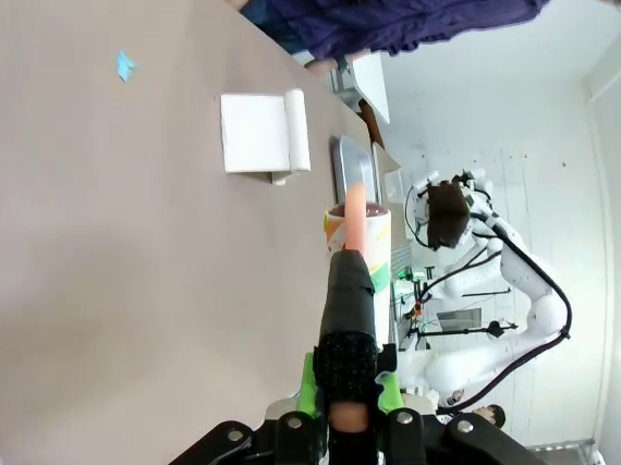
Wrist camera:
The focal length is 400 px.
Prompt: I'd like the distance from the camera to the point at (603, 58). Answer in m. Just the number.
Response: 2.77

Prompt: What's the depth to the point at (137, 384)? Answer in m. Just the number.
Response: 0.31

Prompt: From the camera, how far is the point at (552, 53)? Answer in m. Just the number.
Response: 3.03

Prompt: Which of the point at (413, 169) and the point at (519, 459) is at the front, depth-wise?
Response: point at (519, 459)

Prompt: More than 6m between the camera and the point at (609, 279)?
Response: no

